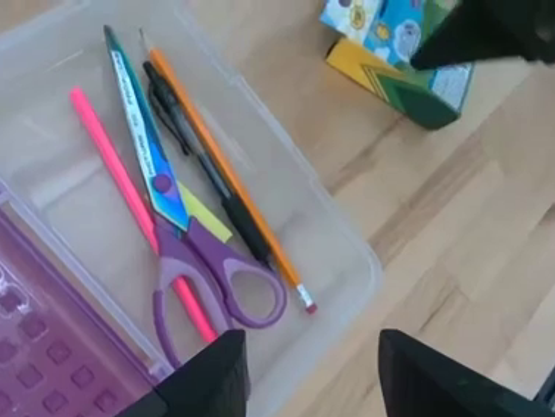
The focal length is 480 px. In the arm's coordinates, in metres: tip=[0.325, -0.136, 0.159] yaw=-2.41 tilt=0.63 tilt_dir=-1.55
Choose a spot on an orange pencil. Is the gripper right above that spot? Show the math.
Orange pencil: pixel (239, 192)
Going straight down, the gripper lands at: (166, 336)
Offset right in the image: about 0.042 m
Offset up in the image: about 0.082 m
Image right, in the arm's axes = (cos(yaw), sin(yaw)) = (cos(-2.41), sin(-2.41)) = (-0.744, -0.668)
Image up, in the arm's axes = (-sin(yaw), cos(yaw)) = (0.668, -0.744)
Move = offset right * image right + offset up * image up = 0.042 * (-0.744, -0.668) + 0.082 * (0.668, -0.744) = (0.024, -0.089) m
Target = tip + move = (0.325, -0.136) + (0.024, -0.089) = (0.349, -0.225) m
Distance to move = sqrt(0.024^2 + (-0.089)^2) = 0.092 m
Lined up (within 0.02 m)? 0.092 >= 0.02, so no
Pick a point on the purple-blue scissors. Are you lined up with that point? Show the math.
Purple-blue scissors: pixel (183, 235)
Going straight down, the gripper lands at: (166, 336)
Offset right in the image: about 0.006 m
Offset up in the image: about 0.053 m
Image right, in the arm's axes = (cos(yaw), sin(yaw)) = (cos(-2.41), sin(-2.41)) = (-0.744, -0.668)
Image up, in the arm's axes = (-sin(yaw), cos(yaw)) = (0.668, -0.744)
Move = offset right * image right + offset up * image up = 0.006 * (-0.744, -0.668) + 0.053 * (0.668, -0.744) = (0.031, -0.043) m
Target = tip + move = (0.325, -0.136) + (0.031, -0.043) = (0.356, -0.179) m
Distance to move = sqrt(0.031^2 + (-0.043)^2) = 0.053 m
Lined up (within 0.02 m)? 0.053 >= 0.02, so no
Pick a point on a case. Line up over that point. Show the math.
Case: pixel (18, 89)
Going straight down, the gripper lands at: (166, 336)
Offset right in the image: about -0.076 m
Offset up in the image: about 0.126 m
Image right, in the arm's axes = (cos(yaw), sin(yaw)) = (cos(-2.41), sin(-2.41)) = (-0.744, -0.668)
Image up, in the arm's axes = (-sin(yaw), cos(yaw)) = (0.668, -0.744)
Move = offset right * image right + offset up * image up = -0.076 * (-0.744, -0.668) + 0.126 * (0.668, -0.744) = (0.141, -0.043) m
Target = tip + move = (0.325, -0.136) + (0.141, -0.043) = (0.466, -0.179) m
Distance to move = sqrt(0.141^2 + (-0.043)^2) = 0.147 m
Lined up before the move (within 0.02 m)? 0.147 >= 0.02, so no
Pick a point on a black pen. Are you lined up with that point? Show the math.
Black pen: pixel (195, 148)
Going straight down, the gripper lands at: (166, 336)
Offset right in the image: about 0.015 m
Offset up in the image: about 0.105 m
Image right, in the arm's axes = (cos(yaw), sin(yaw)) = (cos(-2.41), sin(-2.41)) = (-0.744, -0.668)
Image up, in the arm's axes = (-sin(yaw), cos(yaw)) = (0.668, -0.744)
Move = offset right * image right + offset up * image up = 0.015 * (-0.744, -0.668) + 0.105 * (0.668, -0.744) = (0.059, -0.088) m
Target = tip + move = (0.325, -0.136) + (0.059, -0.088) = (0.384, -0.224) m
Distance to move = sqrt(0.059^2 + (-0.088)^2) = 0.106 m
Lined up (within 0.02 m)? 0.106 >= 0.02, so no
